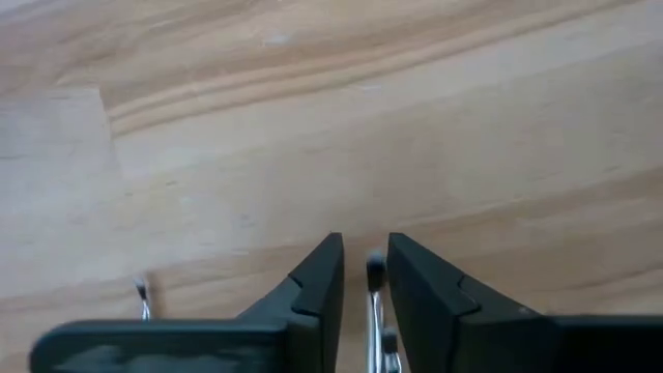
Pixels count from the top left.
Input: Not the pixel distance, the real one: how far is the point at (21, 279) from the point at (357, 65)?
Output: approximately 16.4 cm
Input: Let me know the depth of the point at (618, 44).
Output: approximately 9.7 cm
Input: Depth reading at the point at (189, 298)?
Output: approximately 12.7 cm
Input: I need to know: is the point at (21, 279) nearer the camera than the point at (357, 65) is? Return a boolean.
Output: false
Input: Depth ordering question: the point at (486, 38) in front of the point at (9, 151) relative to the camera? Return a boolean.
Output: true
